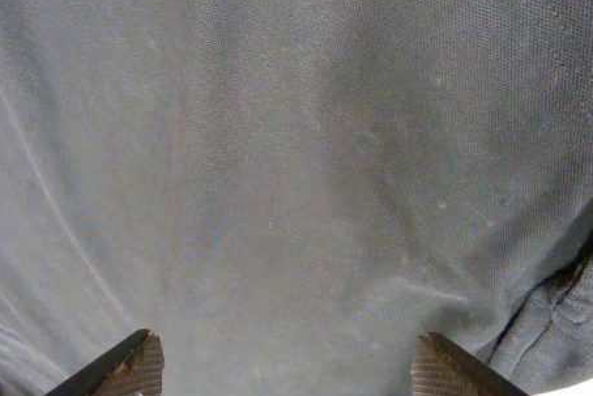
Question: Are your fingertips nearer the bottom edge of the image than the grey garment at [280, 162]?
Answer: Yes.

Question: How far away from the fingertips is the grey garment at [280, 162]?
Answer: 94 millimeters, roughly.

